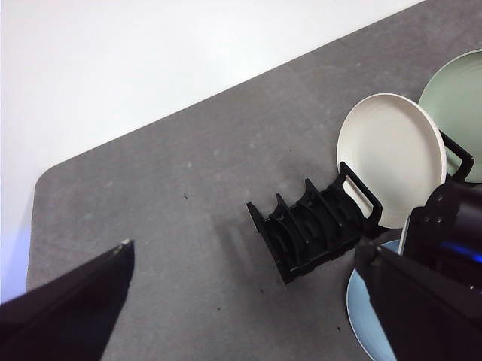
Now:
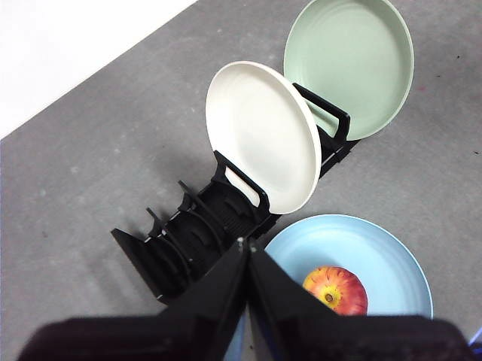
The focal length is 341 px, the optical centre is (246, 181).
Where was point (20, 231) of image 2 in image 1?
[168, 189]
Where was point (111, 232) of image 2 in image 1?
[246, 204]
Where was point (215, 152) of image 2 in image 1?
[342, 163]
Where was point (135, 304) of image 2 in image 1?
[247, 267]
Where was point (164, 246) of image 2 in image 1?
[279, 228]
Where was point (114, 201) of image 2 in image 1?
[243, 184]
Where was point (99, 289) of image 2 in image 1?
[221, 247]
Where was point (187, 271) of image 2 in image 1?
[297, 252]
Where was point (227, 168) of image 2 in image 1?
[348, 179]
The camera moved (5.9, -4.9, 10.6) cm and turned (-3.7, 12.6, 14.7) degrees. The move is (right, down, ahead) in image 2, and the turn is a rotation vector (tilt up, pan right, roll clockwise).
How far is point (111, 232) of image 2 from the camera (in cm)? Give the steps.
In image 1: (246, 204)
Lens distortion: small
Corrected for the turn = (246, 204) rotated by (3.7, -12.6, -14.7) degrees = (174, 191)
Parallax in x = 174 − 111 = 63 px
Pixels from centre = 174 − 246 = -72 px
Depth = (focal length × move right − pixels from centre × move ahead) ÷ parallax = (341 × 5.9 − (-72) × 10.6) ÷ 63 = (2011.9 − (-763.2)) ÷ 63 = 2775.1 ÷ 63 = 44.0 cm
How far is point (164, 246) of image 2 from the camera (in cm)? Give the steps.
In image 1: (279, 228)
Lens distortion: small
Corrected for the turn = (279, 228) rotated by (3.7, -12.6, -14.7) degrees = (213, 206)
Parallax in x = 213 − 164 = 49 px
Pixels from centre = 213 − 246 = -33 px
Depth = (focal length × move right − pixels from centre × move ahead) ÷ parallax = (341 × 5.9 − (-33) × 10.6) ÷ 49 = (2011.9 − (-349.8)) ÷ 49 = 2361.7 ÷ 49 = 48.2 cm
